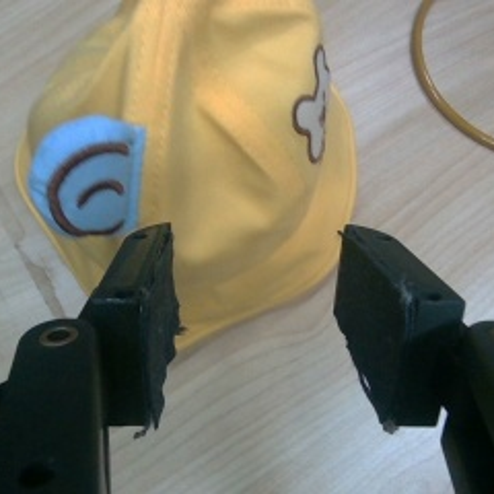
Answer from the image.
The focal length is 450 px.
If this photo were rotated 180 degrees, would the hat at 190,130 end up to the right or left of the pale blue ear at 87,161? Answer: left
To push the hat at 190,130 toward the pale blue ear at 87,161, which side of the hat at 190,130 does my hand go on, right or left, from the camera's view? Answer: right
